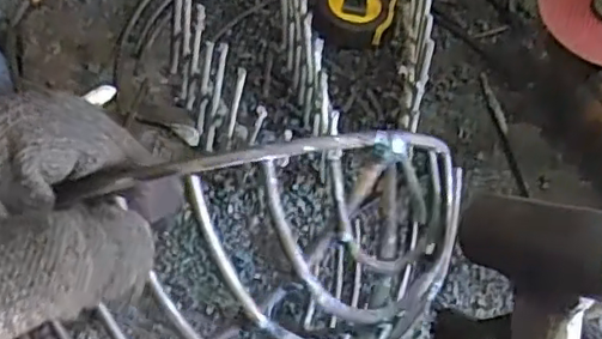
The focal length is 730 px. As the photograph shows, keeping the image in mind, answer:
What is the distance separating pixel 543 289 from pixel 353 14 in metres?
0.35

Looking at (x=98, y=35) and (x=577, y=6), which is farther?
(x=98, y=35)

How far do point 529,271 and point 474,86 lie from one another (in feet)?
1.08

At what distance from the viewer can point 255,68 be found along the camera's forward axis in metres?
0.56

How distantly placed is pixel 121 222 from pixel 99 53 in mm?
369

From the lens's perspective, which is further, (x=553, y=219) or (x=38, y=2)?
(x=38, y=2)

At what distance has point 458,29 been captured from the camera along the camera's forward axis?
1.986 ft

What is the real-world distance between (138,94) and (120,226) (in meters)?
0.33

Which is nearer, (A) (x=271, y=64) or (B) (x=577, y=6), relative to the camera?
(B) (x=577, y=6)

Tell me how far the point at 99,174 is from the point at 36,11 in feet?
1.23

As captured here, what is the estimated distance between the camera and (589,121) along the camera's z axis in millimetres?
506

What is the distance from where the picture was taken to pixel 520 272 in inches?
10.48

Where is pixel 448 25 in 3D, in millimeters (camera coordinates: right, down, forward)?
(121, -118, 607)

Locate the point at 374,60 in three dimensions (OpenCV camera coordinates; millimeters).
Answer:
(57, -85, 574)

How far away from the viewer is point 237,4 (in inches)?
23.31

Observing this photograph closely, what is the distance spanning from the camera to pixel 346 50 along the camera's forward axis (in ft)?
1.89

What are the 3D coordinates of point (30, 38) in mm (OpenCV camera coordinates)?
(-205, -99, 553)

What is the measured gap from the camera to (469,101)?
56.6cm

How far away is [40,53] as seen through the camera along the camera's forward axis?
548 millimetres

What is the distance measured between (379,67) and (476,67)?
80mm

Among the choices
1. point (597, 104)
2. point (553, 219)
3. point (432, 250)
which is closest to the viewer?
point (553, 219)

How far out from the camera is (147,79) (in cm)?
54.7

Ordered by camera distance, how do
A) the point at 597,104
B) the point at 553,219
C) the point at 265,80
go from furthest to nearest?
1. the point at 265,80
2. the point at 597,104
3. the point at 553,219
